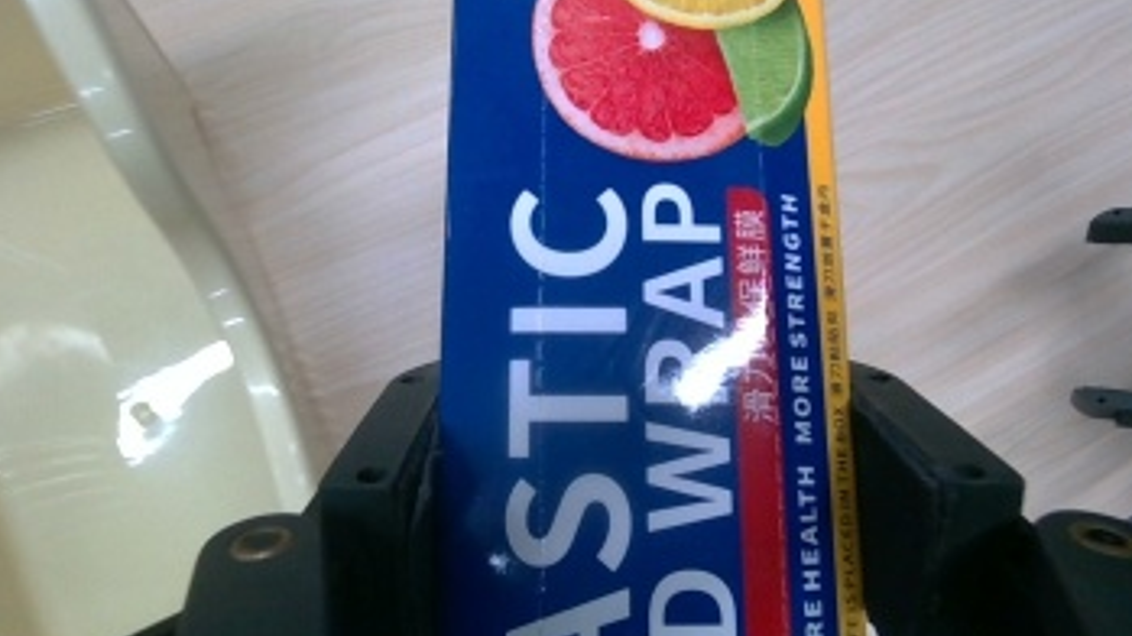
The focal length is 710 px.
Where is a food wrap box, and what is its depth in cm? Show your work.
Position in the image: (653, 618)
Opposite edges: (442, 366), (844, 366)
Span in pixels = 844 - 442 = 402 px
Real span ~ 5.1 cm
Depth = focal length * real span / span in pixels = 710 * 5.1 / 402 = 9.0 cm
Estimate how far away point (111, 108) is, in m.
0.15
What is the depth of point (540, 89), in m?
0.10
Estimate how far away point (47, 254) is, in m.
0.31
